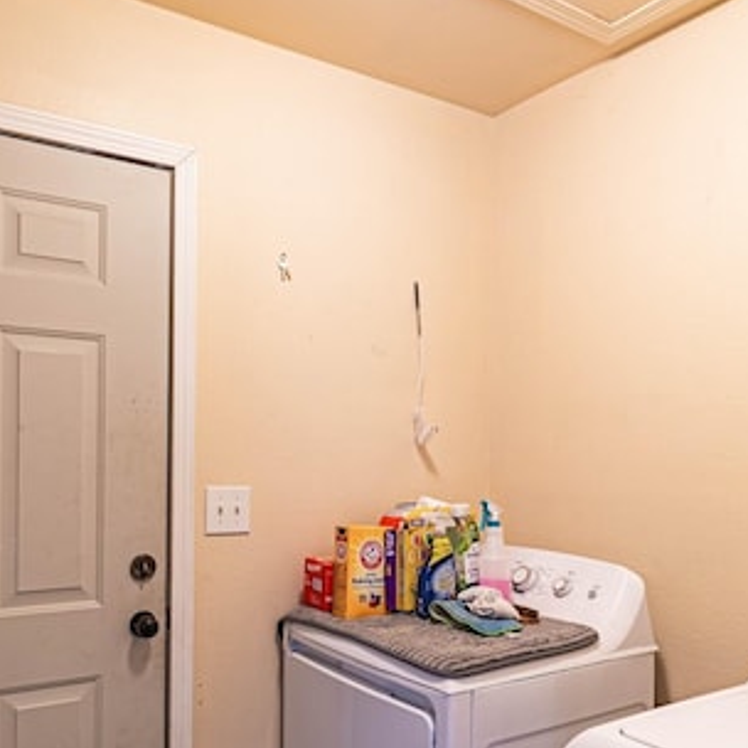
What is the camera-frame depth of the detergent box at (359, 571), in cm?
175.6
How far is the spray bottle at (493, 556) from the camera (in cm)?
180.2
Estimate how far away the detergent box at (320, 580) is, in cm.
182.7
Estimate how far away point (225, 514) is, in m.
1.80
